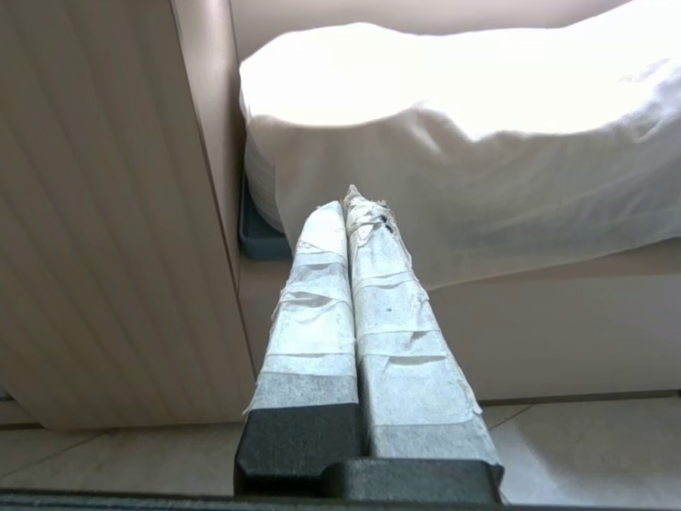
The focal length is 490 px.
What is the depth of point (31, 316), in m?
0.640
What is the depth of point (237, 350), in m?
0.715
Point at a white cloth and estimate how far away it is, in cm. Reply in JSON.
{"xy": [567, 144], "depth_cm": 55.8}
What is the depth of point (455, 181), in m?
0.586
